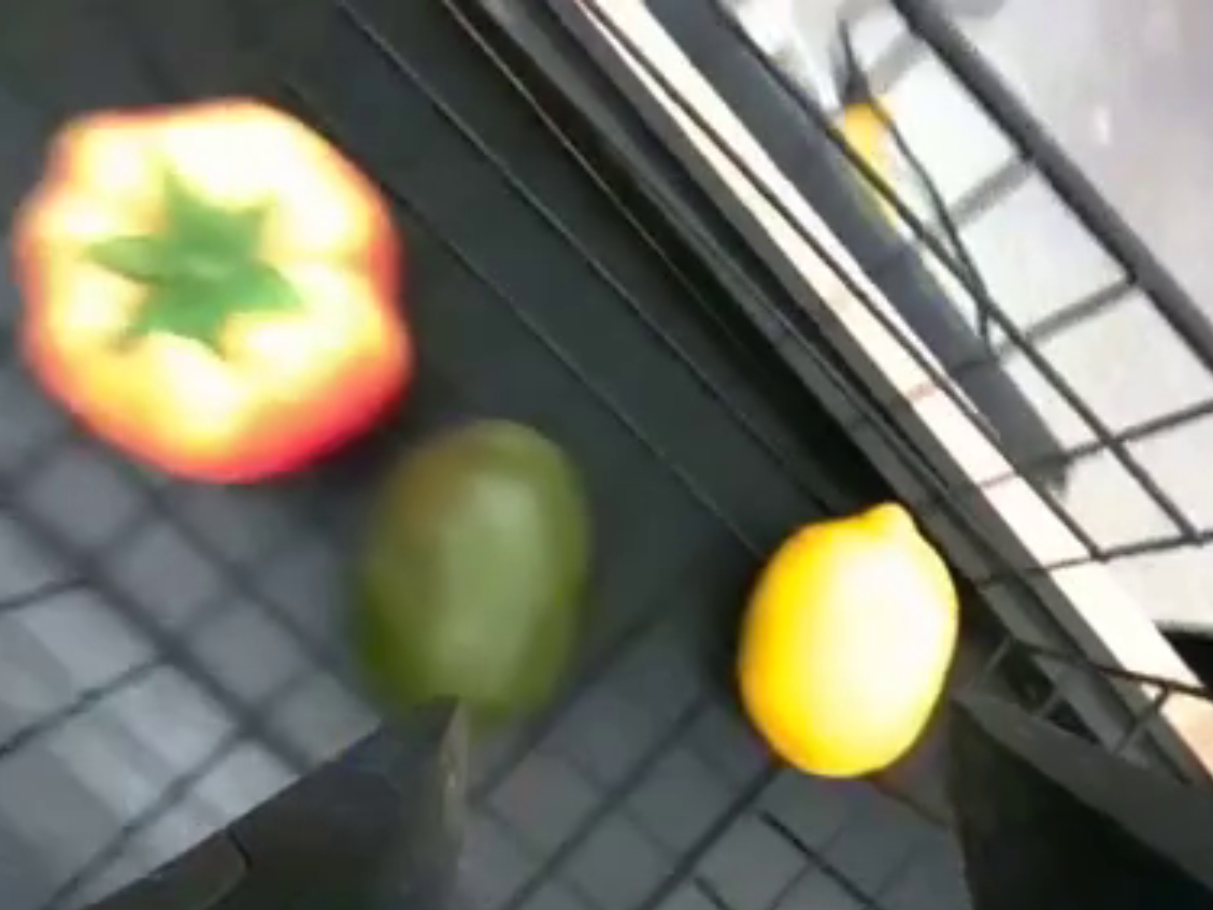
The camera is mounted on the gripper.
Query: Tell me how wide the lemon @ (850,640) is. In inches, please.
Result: Maybe 2.2 in.
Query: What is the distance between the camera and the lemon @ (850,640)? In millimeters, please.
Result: It's roughly 263 mm from the lens.
